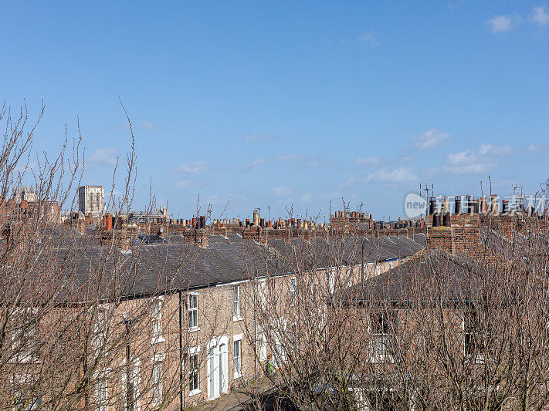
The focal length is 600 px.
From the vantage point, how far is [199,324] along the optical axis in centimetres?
2323

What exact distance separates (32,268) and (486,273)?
24.5ft

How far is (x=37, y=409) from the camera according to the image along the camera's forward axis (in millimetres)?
7993

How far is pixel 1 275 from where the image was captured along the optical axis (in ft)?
26.4

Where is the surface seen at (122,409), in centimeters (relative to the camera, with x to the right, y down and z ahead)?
(-203, 274, 800)

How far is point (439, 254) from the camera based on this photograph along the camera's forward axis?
1331 cm

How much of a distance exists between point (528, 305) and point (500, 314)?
0.46 meters

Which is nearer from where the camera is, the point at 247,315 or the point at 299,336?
the point at 299,336

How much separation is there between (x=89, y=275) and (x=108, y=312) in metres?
0.69

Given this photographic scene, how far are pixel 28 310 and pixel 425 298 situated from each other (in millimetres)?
6862

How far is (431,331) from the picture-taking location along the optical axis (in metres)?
9.75

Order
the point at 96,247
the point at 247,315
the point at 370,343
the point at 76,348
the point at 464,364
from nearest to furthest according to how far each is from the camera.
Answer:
the point at 76,348 → the point at 464,364 → the point at 370,343 → the point at 96,247 → the point at 247,315

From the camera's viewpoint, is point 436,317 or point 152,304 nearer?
point 152,304

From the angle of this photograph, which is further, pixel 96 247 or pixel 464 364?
pixel 96 247

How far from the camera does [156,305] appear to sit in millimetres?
9641

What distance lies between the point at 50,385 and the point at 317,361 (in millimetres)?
4872

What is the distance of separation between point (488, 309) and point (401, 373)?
6.13 ft

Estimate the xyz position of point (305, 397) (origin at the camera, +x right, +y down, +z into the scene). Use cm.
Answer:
(55, 344, 1073)

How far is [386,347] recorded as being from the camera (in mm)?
10219

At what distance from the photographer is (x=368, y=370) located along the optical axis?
10.7 m

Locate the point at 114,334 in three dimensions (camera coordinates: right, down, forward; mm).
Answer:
(-2305, 1860, 8628)

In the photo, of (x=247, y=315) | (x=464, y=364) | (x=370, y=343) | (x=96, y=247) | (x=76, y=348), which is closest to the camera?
(x=76, y=348)

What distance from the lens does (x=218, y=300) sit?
81.7ft
